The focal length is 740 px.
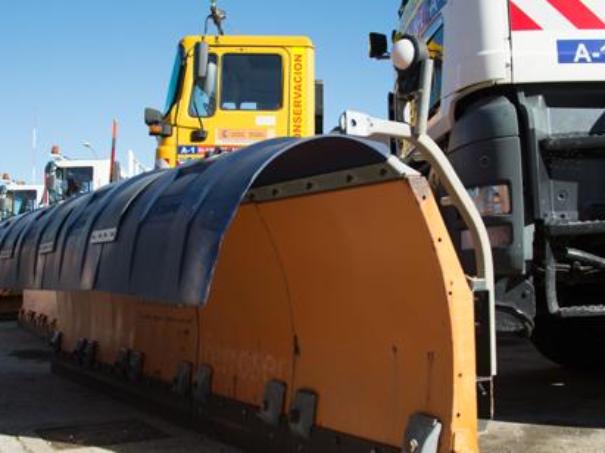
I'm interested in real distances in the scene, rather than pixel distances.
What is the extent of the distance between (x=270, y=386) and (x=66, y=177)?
13.3m

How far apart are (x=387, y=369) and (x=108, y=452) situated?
151cm

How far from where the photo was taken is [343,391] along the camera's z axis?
2.96 meters

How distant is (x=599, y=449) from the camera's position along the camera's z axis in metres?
3.37

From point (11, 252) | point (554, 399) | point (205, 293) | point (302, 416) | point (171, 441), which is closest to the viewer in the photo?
point (205, 293)

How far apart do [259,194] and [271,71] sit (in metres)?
3.96

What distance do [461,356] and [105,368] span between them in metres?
3.18

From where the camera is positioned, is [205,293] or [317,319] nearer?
[205,293]

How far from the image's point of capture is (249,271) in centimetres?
361

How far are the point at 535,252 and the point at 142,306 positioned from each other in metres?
2.48

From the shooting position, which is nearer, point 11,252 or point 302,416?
point 302,416

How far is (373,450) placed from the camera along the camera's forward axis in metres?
2.73

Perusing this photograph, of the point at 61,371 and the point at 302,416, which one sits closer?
the point at 302,416

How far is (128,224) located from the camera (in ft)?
10.9

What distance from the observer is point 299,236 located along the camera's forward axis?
3.21 metres

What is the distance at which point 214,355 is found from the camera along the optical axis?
3.86 m

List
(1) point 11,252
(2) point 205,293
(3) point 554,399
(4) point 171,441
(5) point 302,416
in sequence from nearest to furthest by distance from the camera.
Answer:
(2) point 205,293, (5) point 302,416, (4) point 171,441, (3) point 554,399, (1) point 11,252

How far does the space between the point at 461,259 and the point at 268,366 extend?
103 centimetres

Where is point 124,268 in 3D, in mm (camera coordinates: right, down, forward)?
(-734, 173, 3125)

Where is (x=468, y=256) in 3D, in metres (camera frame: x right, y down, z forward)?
(0.78, 0.14, 3.46)

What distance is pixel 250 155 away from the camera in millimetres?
2882

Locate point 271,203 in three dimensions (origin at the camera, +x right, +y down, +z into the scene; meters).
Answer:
(-0.14, -0.10, 3.31)

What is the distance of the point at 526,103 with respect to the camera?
3395 millimetres
